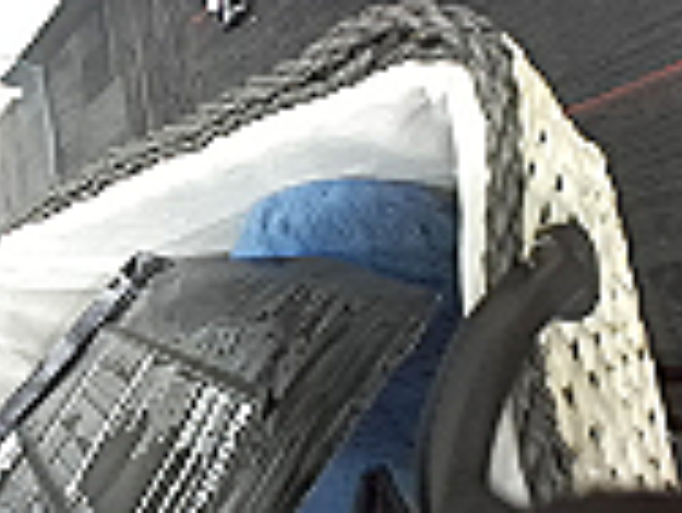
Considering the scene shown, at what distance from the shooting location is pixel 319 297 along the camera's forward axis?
169 mm

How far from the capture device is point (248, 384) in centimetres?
15.1

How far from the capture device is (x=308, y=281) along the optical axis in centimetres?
18.0

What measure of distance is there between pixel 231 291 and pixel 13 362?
0.246 meters

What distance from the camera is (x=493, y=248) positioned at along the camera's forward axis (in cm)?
12.5

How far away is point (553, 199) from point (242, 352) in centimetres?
11.3

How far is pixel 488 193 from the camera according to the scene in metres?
0.127

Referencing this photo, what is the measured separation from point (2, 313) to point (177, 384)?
0.247m

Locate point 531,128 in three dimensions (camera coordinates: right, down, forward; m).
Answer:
(0.056, -0.038, 0.142)

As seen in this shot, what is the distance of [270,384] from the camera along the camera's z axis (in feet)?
0.483

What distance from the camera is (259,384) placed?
149 mm

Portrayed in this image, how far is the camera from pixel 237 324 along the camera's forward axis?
0.576ft

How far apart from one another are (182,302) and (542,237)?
0.485 feet

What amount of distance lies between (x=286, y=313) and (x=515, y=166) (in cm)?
8.8

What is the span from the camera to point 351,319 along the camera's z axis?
0.519ft

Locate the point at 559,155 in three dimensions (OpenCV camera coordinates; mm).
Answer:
(73, -34, 162)

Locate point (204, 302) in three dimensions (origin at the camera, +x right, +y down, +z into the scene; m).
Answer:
(-0.057, 0.019, 0.197)
